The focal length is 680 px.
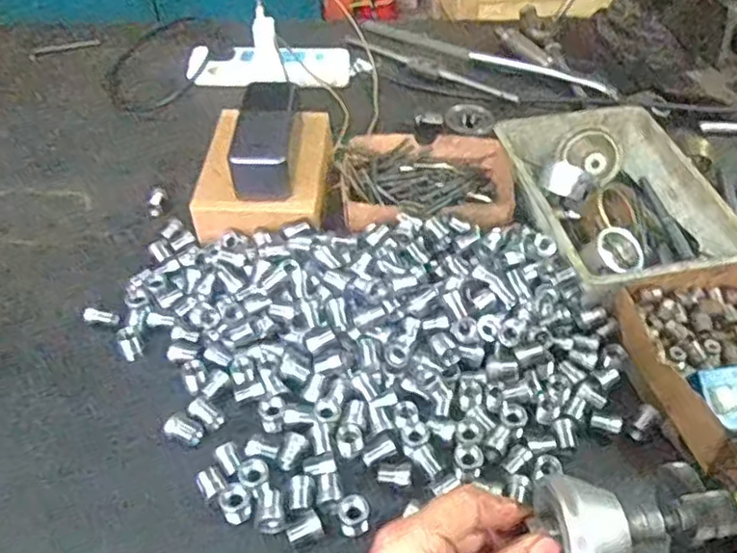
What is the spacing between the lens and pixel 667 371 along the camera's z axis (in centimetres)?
51.3

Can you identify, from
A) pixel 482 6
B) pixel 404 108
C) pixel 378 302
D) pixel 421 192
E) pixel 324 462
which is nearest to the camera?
pixel 324 462

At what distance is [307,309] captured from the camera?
0.564 meters

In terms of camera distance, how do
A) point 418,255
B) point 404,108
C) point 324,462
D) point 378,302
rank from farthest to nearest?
point 404,108 → point 418,255 → point 378,302 → point 324,462

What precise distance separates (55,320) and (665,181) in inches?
23.72

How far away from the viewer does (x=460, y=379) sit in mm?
541

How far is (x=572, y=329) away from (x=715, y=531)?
0.971ft

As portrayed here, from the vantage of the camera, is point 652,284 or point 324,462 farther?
point 652,284

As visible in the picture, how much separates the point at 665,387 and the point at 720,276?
14.3cm

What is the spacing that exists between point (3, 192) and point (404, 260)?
1.486 ft

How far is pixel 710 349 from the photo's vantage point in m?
0.561

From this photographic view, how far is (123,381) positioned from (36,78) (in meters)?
0.541

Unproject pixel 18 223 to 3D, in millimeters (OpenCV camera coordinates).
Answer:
(-354, -54, 711)

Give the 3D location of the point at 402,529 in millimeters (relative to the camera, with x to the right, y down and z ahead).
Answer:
(14, 105, 281)

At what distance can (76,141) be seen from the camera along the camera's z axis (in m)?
0.812

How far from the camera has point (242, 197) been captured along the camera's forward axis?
0.647 metres

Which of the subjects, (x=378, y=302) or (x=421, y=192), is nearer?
(x=378, y=302)

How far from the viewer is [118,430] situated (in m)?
0.531

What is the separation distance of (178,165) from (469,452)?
0.482m

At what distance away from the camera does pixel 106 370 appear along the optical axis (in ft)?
1.883

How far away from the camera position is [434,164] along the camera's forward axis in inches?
28.78

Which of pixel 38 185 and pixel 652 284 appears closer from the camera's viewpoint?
pixel 652 284

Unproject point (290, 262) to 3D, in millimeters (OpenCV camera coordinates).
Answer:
(-67, -12, 592)
